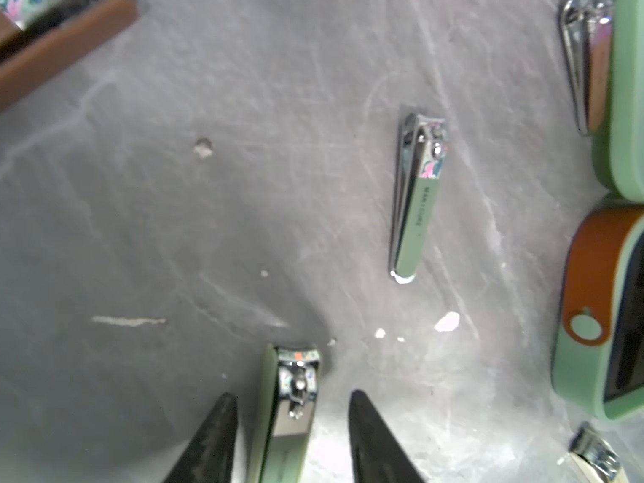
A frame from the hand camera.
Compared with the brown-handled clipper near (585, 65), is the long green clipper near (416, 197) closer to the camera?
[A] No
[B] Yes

B

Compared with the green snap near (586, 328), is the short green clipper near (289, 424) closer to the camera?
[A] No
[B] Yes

B

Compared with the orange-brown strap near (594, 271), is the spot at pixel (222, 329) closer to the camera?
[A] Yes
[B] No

A

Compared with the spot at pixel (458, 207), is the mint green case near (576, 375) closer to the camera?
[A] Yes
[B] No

B

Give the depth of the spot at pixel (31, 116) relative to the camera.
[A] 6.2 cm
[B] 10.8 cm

A

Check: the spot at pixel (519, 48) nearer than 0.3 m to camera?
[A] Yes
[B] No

A

